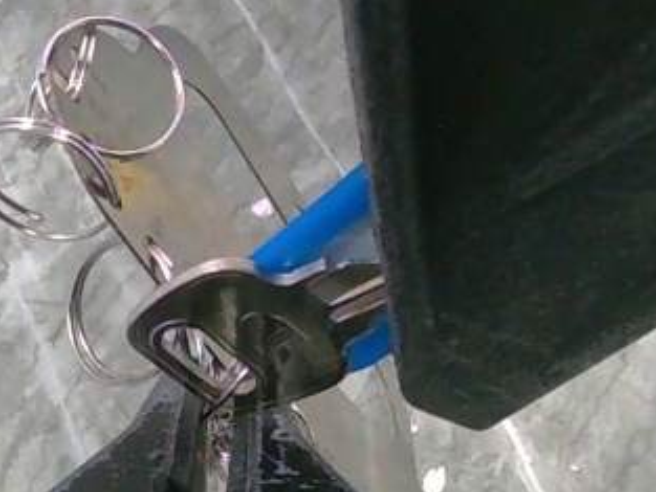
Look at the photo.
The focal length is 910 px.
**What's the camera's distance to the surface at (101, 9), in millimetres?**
305 millimetres.

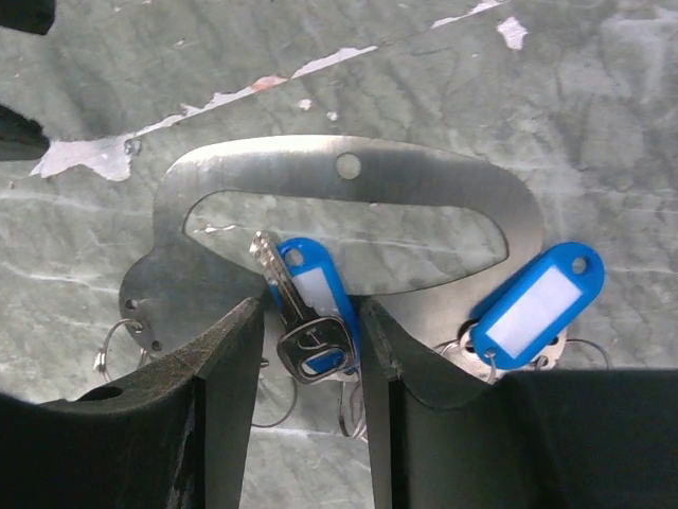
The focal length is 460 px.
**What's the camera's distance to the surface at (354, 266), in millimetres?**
150 millimetres.

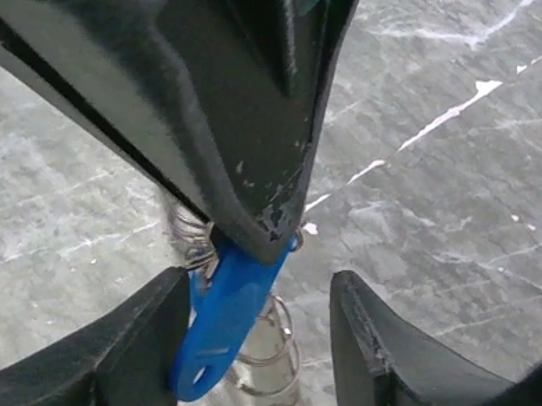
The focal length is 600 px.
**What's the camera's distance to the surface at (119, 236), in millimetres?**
269 millimetres.

